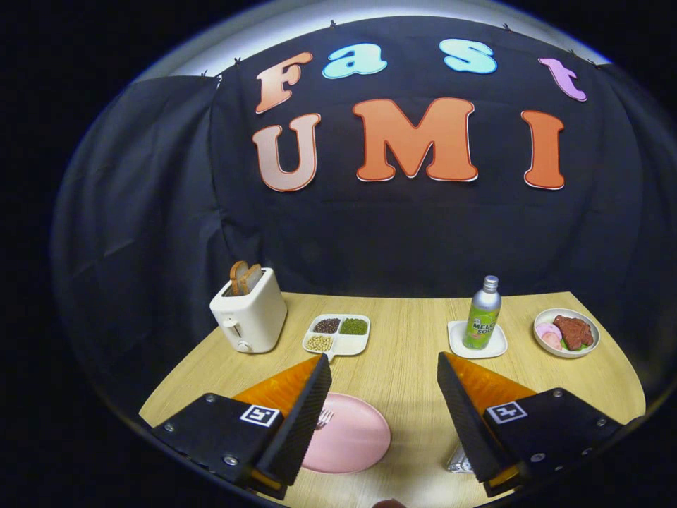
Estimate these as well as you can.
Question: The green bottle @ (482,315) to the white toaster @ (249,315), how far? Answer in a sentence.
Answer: The estimated distance from the white toaster @ (249,315) to the green bottle @ (482,315) is 47.5 centimetres.

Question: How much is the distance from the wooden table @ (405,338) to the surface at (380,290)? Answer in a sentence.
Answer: Measured point to point, the wooden table @ (405,338) and the surface at (380,290) are 31.3 centimetres apart.

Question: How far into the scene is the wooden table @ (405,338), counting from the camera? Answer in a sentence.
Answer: The photo places the wooden table @ (405,338) at a depth of 51.0 centimetres.

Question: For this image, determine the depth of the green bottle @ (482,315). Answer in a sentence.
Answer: In this image, the depth of the green bottle @ (482,315) is roughly 36.0 centimetres.

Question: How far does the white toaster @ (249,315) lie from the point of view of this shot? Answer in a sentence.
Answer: The white toaster @ (249,315) has a depth from the camera of 46.1 centimetres.

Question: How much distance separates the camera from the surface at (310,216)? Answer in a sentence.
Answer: The z-distance from the camera to the surface at (310,216) is 79.2 centimetres.

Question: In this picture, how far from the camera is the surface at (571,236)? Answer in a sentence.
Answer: Seen from the camera, the surface at (571,236) lies at a depth of 46.0 centimetres.

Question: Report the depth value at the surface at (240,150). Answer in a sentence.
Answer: The distance between the lens and the surface at (240,150) is 78.6 centimetres.

